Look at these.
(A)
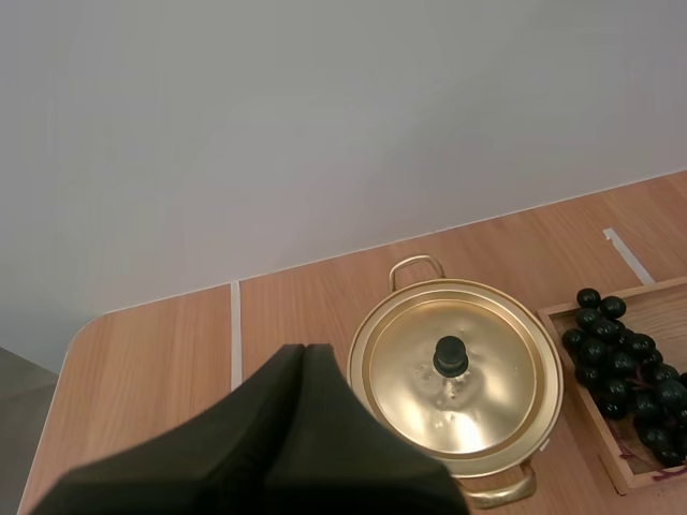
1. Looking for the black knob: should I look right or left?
right
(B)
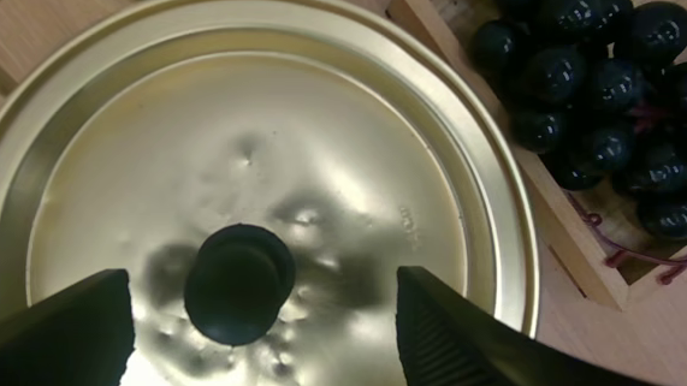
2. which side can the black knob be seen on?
left
